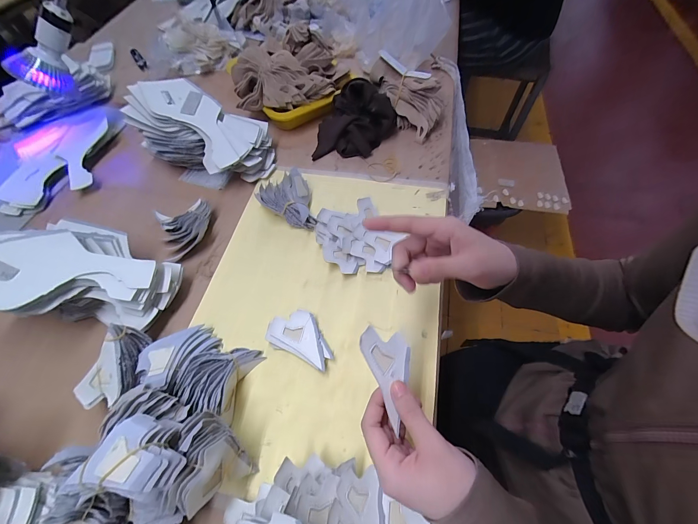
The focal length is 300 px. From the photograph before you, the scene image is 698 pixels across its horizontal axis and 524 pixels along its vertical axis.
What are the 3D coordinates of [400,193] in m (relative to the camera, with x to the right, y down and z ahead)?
(0.084, -0.111, 0.484)

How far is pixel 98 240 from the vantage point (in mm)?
385

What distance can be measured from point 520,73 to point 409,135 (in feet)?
3.06

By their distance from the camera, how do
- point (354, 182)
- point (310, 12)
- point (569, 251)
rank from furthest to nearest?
point (569, 251) > point (310, 12) > point (354, 182)

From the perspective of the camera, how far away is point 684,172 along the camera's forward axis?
1515 mm

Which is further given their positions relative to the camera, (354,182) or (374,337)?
(354,182)

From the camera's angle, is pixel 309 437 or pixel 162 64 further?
pixel 162 64

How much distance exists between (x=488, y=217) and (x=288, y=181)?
0.73 metres

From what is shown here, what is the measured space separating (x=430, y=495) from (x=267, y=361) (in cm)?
22.1

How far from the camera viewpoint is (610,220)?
1490 millimetres

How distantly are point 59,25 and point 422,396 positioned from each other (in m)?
0.74

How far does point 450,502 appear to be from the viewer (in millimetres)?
208

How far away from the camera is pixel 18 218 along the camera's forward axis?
1.593 ft

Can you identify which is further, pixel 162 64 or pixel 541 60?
pixel 541 60

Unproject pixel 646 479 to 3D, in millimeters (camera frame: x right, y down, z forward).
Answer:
(206, 150, 206)

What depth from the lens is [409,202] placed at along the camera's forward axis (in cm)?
47.3

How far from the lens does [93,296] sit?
359 millimetres

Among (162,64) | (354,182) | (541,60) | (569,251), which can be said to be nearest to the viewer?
(354,182)

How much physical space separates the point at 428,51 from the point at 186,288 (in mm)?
724

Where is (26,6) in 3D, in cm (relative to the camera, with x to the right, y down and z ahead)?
(-177.0, -140.2, 163.0)

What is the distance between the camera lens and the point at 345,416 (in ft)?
1.08

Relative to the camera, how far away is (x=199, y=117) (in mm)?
463

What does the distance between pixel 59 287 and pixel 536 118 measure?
6.401ft
